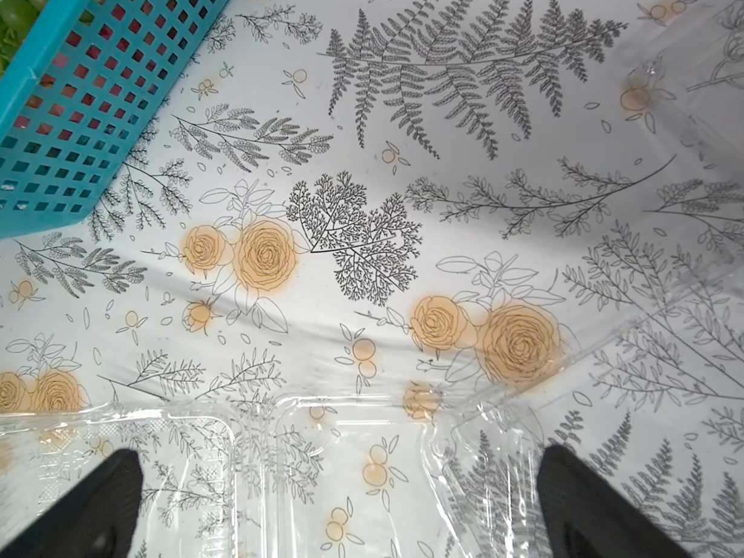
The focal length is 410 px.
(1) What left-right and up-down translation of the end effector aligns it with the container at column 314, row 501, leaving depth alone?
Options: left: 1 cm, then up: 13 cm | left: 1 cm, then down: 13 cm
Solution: left: 1 cm, then down: 13 cm
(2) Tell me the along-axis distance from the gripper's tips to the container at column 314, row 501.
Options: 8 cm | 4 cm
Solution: 8 cm
